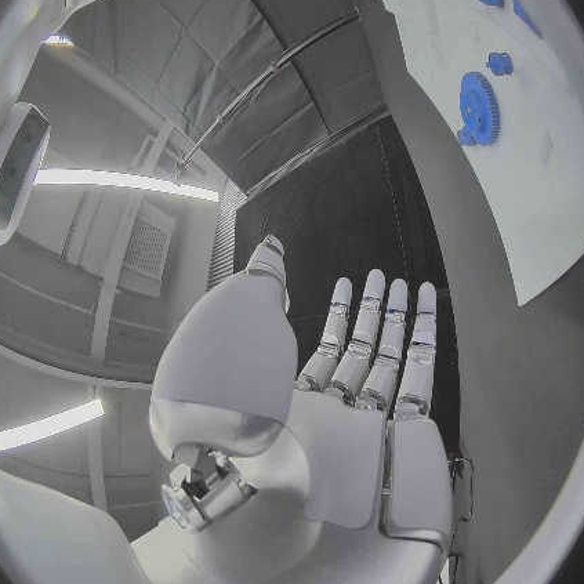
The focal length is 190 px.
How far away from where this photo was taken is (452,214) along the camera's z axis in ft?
0.838

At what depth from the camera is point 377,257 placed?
2.251 ft

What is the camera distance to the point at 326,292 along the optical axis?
77.9 cm

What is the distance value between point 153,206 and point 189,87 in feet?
4.506

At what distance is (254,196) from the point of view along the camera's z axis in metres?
1.244

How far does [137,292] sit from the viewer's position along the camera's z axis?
59.52 inches

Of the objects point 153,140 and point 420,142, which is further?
point 153,140

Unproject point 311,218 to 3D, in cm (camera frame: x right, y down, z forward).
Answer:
(9.6, -28.8, 90.3)

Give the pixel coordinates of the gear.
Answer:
(477, 104)

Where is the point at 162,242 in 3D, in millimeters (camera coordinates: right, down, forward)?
(-1432, -429, 1769)

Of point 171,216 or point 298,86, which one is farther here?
point 171,216

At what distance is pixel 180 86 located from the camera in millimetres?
721

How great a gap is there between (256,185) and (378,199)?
3.131ft

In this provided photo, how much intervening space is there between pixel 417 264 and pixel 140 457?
2.388m

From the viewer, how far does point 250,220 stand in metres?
1.209

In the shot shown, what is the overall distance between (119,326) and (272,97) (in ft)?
6.582

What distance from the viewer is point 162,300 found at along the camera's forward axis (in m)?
1.727

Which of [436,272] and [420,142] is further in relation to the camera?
[436,272]
